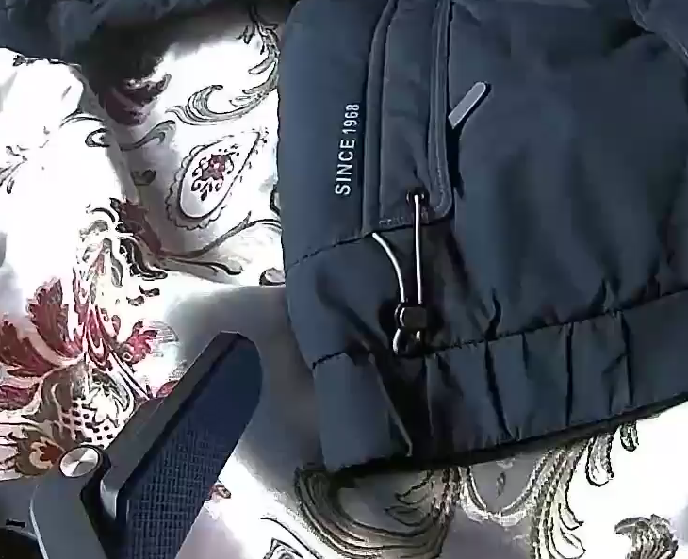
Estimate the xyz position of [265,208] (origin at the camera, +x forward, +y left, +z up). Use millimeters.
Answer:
(280, 39, 33)

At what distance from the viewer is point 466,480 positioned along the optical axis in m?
0.205

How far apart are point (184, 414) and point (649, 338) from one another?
0.547 feet

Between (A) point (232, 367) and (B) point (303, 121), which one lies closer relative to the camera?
(A) point (232, 367)

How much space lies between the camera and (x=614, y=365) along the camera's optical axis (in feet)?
0.625

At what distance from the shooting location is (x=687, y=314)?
0.187 m

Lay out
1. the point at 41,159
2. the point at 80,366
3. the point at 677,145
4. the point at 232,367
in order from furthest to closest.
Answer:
the point at 41,159, the point at 80,366, the point at 677,145, the point at 232,367

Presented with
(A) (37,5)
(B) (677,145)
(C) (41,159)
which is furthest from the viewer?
(A) (37,5)

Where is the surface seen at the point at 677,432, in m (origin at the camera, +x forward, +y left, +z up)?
(0.187, -0.120, -0.063)

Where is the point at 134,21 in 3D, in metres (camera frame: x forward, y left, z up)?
(0.386, 0.169, 0.181)

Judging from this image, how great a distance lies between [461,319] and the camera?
0.205 meters

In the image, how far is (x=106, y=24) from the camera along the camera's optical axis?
382mm

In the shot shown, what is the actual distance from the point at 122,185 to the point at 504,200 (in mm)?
181

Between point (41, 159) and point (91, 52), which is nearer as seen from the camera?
point (41, 159)

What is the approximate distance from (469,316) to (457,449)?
49 millimetres

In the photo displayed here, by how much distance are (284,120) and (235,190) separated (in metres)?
0.047

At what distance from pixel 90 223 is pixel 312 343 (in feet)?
0.399

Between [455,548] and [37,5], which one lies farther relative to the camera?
[37,5]

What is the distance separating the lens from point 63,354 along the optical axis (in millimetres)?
248

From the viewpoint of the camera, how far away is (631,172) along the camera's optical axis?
0.198 metres

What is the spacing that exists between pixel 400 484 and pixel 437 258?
0.086 meters

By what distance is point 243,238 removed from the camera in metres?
0.276

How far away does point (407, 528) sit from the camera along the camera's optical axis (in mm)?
192
